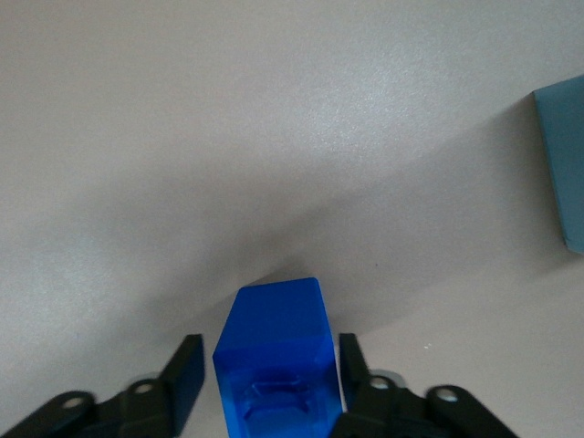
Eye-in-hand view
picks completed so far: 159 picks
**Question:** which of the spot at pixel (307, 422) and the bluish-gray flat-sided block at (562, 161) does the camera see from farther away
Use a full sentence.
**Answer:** Of the two, the spot at pixel (307, 422) and the bluish-gray flat-sided block at (562, 161), the farther is the bluish-gray flat-sided block at (562, 161).

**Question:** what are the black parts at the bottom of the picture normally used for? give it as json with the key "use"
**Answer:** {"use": "gripping and holding objects"}

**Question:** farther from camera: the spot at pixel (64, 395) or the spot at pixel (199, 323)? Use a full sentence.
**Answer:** For the spot at pixel (64, 395) versus the spot at pixel (199, 323), the deeper object is the spot at pixel (199, 323).

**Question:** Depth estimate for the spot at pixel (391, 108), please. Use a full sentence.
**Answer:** Looking through the camera, the spot at pixel (391, 108) is about 0.186m away.

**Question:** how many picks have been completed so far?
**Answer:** 159 picks have been completed so far.

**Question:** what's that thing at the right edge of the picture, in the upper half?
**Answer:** a bluish-gray flat-sided block

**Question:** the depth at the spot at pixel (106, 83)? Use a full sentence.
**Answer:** The depth of the spot at pixel (106, 83) is 0.184m.

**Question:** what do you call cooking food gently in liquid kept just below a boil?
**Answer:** simmering

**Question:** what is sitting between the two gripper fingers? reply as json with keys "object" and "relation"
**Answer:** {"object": "bright blue block-like object", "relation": "between the gripper fingers"}

